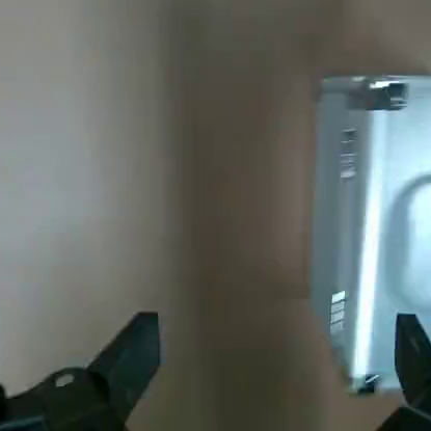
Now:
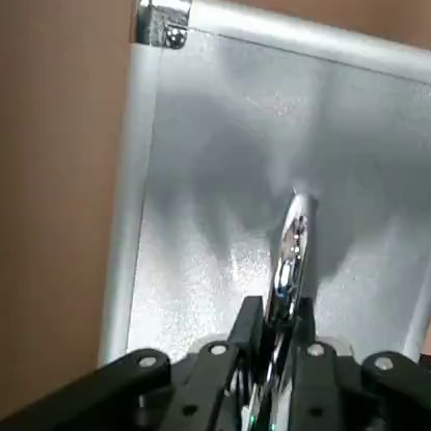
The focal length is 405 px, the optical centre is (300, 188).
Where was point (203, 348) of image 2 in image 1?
moved
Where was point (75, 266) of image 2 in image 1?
[264, 261]
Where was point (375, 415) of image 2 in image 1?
on the gripper
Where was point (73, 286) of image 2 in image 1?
[264, 276]
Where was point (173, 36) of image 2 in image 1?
[399, 108]
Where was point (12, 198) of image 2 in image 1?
[220, 219]
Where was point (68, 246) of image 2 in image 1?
[258, 248]
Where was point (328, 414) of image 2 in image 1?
on the gripper
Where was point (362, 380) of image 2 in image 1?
on the gripper
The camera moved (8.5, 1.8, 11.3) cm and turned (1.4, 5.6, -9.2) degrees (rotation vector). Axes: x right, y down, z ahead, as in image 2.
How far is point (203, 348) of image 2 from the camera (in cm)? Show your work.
Match in image 1: it moved, so can't triangulate
Depth by eye ≈ 11.1 cm
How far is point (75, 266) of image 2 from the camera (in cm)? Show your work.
Match in image 1: (264, 261)
Lens distortion: small
With the camera's turn undone = (264, 261) rotated by (-1.4, -5.6, 9.2) degrees = (211, 262)
Disparity in x = 211 − 75 = 136 px
Pixels from centre = 211 − 300 = -89 px
Depth = (focal length × move right − pixels from centre × move ahead) / disparity = (405 × 8.5 − (-89) × 11.3) / 136 = (3442.5 − (-1005.7)) / 136 = 4448.2 / 136 = 32.7 cm
